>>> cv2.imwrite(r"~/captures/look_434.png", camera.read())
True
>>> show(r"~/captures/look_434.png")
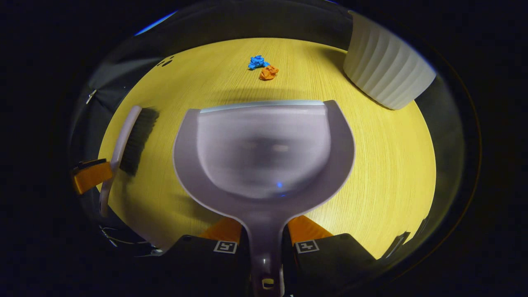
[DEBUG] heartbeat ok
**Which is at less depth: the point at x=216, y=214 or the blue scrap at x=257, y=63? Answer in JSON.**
{"estimate": "point at x=216, y=214"}

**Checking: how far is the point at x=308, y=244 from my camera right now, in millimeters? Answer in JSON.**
{"estimate_mm": 61}

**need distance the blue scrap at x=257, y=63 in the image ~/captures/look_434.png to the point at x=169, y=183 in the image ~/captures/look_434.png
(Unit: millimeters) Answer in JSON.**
{"estimate_mm": 290}

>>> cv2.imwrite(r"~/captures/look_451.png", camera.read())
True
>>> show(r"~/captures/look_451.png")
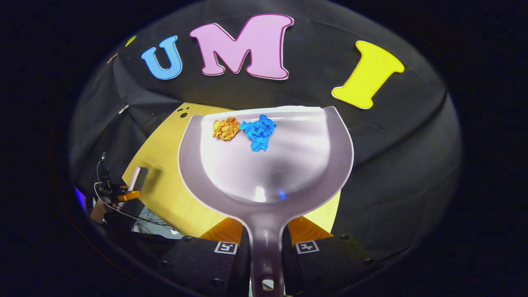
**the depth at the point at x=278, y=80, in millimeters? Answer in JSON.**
{"estimate_mm": 371}

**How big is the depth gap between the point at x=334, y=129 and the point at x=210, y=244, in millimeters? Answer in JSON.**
{"estimate_mm": 95}

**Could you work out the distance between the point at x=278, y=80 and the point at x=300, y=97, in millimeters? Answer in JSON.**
{"estimate_mm": 102}

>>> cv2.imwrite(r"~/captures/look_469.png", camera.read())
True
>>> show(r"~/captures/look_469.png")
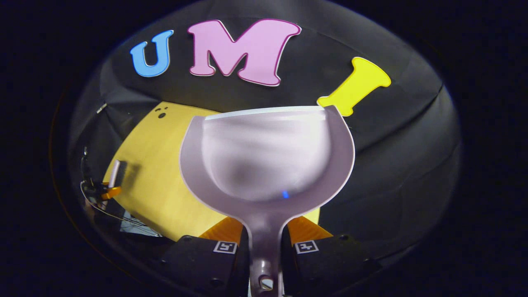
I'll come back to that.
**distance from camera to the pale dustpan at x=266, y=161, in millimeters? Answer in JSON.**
{"estimate_mm": 160}

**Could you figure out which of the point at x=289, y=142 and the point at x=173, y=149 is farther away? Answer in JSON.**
{"estimate": "point at x=173, y=149"}

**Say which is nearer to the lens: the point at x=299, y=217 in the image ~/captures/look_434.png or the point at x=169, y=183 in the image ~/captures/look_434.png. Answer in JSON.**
{"estimate": "point at x=299, y=217 in the image ~/captures/look_434.png"}

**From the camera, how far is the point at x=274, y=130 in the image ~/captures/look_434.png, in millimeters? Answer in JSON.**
{"estimate_mm": 166}

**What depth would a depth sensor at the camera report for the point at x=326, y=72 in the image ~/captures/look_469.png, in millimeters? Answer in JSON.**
{"estimate_mm": 286}

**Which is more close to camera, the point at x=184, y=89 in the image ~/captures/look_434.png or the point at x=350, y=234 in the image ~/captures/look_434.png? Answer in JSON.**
{"estimate": "point at x=350, y=234 in the image ~/captures/look_434.png"}

